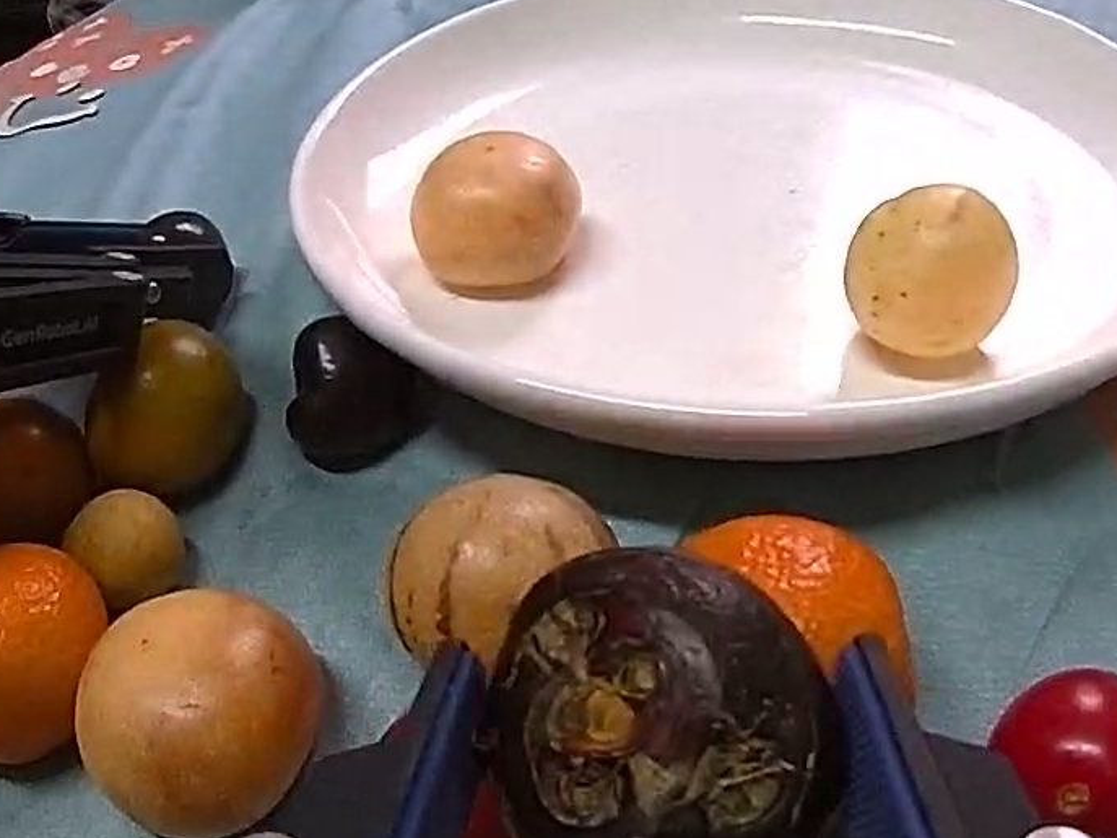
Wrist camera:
Input: Does nudging the small yellow fruit at (124, 534) toward the left edge of the picture mean closing in on the pale yellow fruit at (927, 270) sideways?
1) no
2) yes
Output: 1
Input: To push the small yellow fruit at (124, 534) off the farther of the photo's left and right edges, which side of it do I poke, right or left?
1) left
2) right
Output: 1
